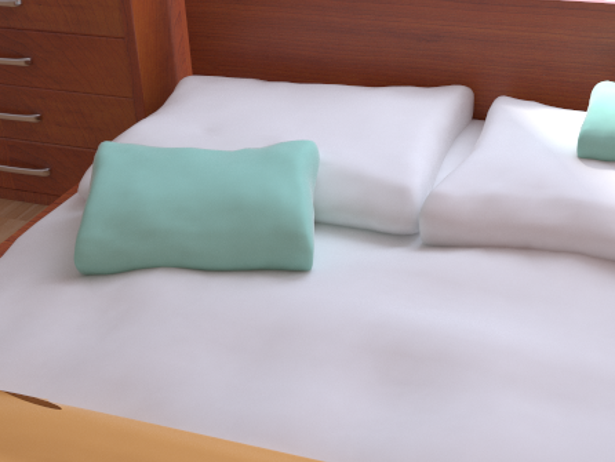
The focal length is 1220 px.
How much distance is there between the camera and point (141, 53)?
2.74 m

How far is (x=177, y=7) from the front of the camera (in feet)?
9.39

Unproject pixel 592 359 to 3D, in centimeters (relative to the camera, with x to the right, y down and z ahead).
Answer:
(42, 19, 181)

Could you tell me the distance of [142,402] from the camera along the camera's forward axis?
177 cm

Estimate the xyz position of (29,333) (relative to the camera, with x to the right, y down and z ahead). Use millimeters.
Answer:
(-441, 162, 1927)

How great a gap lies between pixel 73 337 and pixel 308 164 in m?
0.54

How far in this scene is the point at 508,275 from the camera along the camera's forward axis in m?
2.01

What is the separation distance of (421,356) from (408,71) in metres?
1.00

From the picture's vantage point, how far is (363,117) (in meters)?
2.43

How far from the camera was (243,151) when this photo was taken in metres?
2.22

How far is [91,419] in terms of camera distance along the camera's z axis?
1.68 m

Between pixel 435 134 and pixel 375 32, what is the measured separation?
36cm

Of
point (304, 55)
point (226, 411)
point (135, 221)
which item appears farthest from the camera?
point (304, 55)

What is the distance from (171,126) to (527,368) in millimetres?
966

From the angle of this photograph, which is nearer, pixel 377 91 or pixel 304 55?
pixel 377 91

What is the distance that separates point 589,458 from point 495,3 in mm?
1188

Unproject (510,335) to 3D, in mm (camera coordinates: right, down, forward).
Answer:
(306, 158, 1849)

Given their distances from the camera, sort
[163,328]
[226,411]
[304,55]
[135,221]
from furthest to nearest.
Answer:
1. [304,55]
2. [135,221]
3. [163,328]
4. [226,411]

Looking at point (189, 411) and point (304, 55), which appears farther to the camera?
point (304, 55)

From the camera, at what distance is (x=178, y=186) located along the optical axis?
6.92 feet

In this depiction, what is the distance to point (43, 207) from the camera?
3040mm

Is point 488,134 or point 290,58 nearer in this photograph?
point 488,134

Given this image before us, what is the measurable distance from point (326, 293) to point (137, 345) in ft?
1.05
